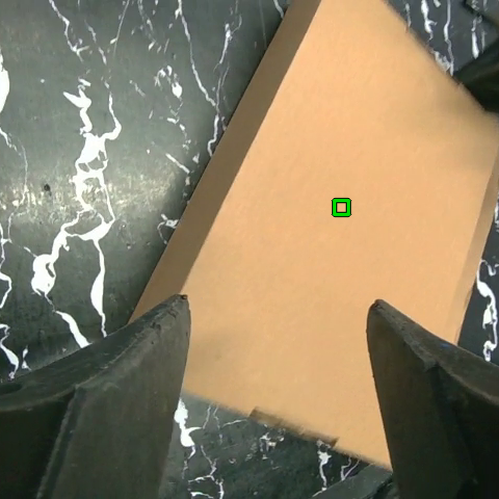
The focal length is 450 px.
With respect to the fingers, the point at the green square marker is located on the right.
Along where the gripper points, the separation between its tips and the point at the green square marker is 10.8 cm.
